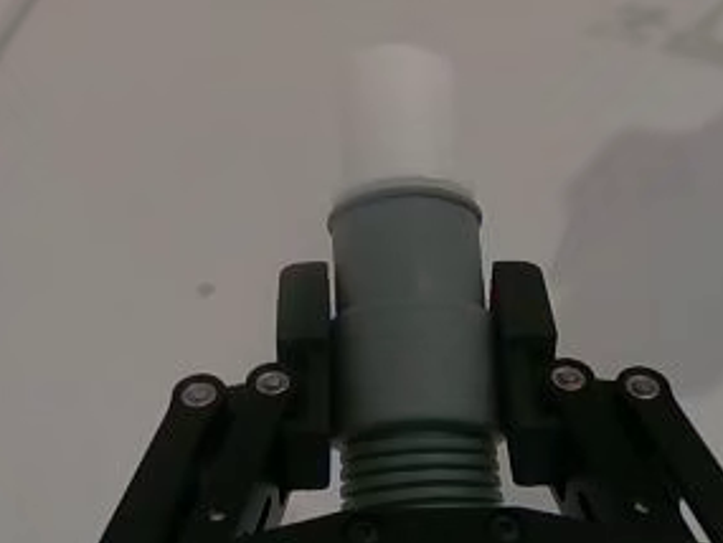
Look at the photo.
The point at <237, 526> vs the point at <414, 216>, which is nearer the lens?
=> Of the two, the point at <237, 526> and the point at <414, 216>, the one nearest the camera is the point at <237, 526>.
Depth reading at the point at <665, 503>?
=> The point at <665, 503> sits 13.3 cm from the camera.
Range to the point at <221, 508>?
=> The distance from the camera to the point at <221, 508> is 13.2 cm.
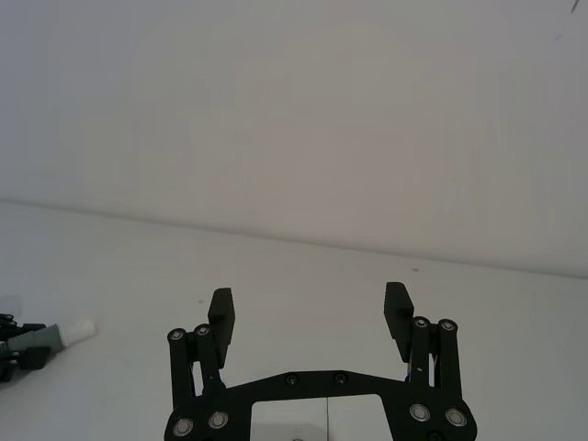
The point at <351, 330> vs the point at <167, 400>, which is nearer the lens?
=> Of the two, the point at <351, 330> and the point at <167, 400>, the one nearest the camera is the point at <167, 400>.
Depth reading at the point at <430, 391>?
=> The point at <430, 391> sits 10.7 cm from the camera.
Range to the point at <422, 423>?
=> The distance from the camera to the point at <422, 423> is 9.8 cm.
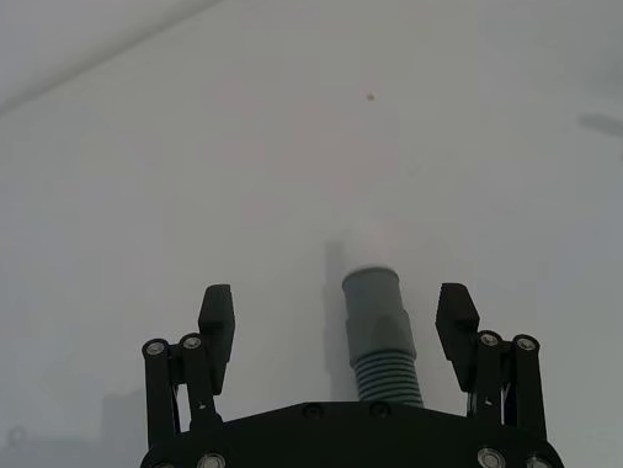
The point at <557, 86> vs the point at <195, 250>, which is nearer the lens?
=> Of the two, the point at <557, 86> and the point at <195, 250>, the one nearest the camera is the point at <195, 250>.
Depth reading at the point at <559, 185>?
=> The point at <559, 185> sits 25.2 cm from the camera.
Range to the point at <575, 319>?
=> The distance from the camera to the point at <575, 319> is 20.6 cm.
